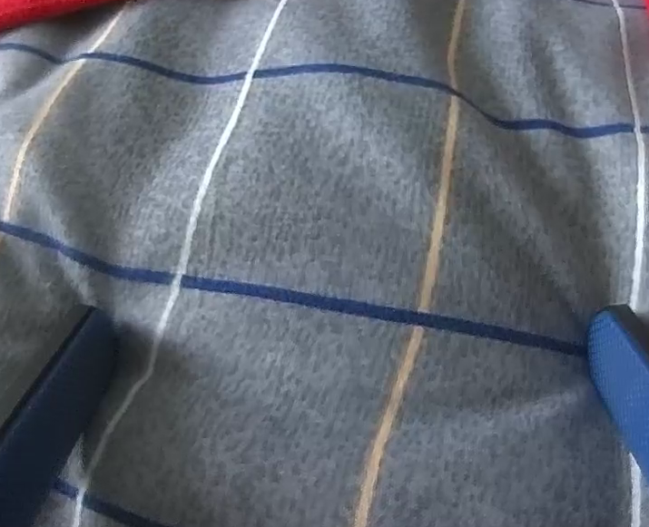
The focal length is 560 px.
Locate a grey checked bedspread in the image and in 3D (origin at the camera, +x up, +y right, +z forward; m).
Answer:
(264, 207), at (0.011, -0.012, 0.108)

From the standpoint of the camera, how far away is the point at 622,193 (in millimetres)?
103

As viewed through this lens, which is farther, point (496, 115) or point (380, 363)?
point (496, 115)

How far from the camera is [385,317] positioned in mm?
96

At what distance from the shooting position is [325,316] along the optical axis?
3.81 inches

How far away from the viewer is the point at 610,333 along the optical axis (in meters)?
0.087

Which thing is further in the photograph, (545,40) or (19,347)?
(545,40)

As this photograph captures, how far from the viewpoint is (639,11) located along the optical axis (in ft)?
0.440

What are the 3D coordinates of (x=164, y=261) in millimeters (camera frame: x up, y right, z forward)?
(0, -30, 104)

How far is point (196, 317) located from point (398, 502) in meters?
0.047

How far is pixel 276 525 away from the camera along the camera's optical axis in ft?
0.266

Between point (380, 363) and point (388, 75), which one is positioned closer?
point (380, 363)

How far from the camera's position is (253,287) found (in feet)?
0.329

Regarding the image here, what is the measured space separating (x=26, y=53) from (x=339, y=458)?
133mm

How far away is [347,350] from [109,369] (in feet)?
0.140

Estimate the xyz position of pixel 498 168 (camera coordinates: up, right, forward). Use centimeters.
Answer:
(1.9, 3.5, 10.8)

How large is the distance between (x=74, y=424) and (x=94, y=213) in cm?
4.5

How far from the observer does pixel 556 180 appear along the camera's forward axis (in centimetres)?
10.6
